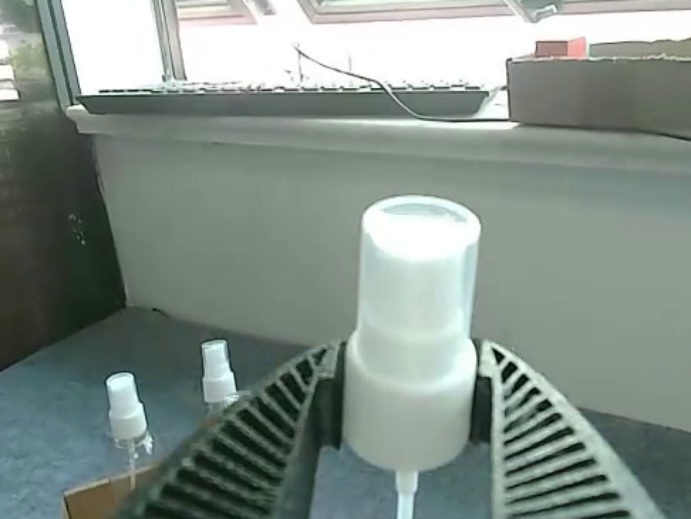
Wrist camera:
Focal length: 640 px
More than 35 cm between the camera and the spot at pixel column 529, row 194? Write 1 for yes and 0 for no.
1
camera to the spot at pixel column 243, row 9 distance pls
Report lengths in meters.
1.125 m
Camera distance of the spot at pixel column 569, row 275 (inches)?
21.5 in
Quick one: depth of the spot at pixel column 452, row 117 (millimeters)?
534 mm
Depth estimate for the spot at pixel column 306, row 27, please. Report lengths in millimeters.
1087 mm
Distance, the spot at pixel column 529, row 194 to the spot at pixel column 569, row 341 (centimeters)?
14.3 cm
